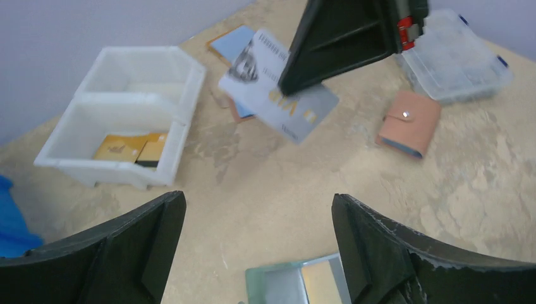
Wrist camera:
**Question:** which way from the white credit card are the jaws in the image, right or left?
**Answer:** left

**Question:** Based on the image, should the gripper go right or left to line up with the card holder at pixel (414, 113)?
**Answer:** right

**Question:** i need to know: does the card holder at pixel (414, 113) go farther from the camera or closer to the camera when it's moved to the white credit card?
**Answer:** closer

